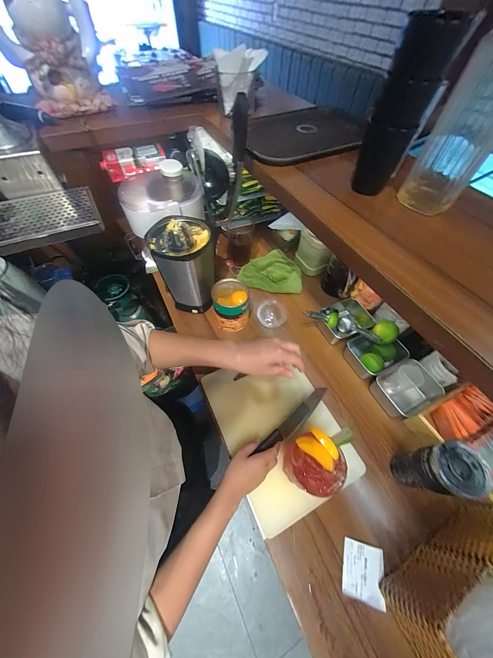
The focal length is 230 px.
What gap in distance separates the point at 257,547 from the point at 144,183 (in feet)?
4.82

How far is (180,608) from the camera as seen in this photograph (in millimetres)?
310

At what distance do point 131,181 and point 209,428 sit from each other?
114.5 cm

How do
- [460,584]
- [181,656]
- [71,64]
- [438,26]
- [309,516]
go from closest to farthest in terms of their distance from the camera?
[438,26] → [460,584] → [309,516] → [71,64] → [181,656]

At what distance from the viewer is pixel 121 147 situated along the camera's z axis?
76.2 centimetres

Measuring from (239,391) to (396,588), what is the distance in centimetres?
42.1

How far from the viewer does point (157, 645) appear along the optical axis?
0.28 metres

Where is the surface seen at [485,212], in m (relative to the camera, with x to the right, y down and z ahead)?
(0.417, -0.203, 0.398)

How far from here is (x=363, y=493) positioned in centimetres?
47.1

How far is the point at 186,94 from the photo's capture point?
0.70 metres

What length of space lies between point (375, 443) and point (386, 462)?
39 mm

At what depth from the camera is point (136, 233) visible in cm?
67.4

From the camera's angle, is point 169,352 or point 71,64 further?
point 71,64

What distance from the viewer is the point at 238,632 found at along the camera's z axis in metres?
0.87

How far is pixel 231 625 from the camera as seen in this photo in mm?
875

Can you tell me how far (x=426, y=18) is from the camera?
0.28 meters

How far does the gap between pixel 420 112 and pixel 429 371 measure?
510 mm

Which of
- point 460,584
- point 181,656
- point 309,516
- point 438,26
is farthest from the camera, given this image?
point 181,656

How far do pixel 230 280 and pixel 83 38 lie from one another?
789 millimetres

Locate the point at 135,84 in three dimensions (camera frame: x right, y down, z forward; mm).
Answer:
(-362, -796, 741)

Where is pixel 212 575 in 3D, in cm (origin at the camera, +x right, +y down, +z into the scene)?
(-14.4, 103.4, 95.6)

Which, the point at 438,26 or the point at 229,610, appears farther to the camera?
the point at 229,610

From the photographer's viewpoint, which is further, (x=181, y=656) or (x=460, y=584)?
(x=181, y=656)
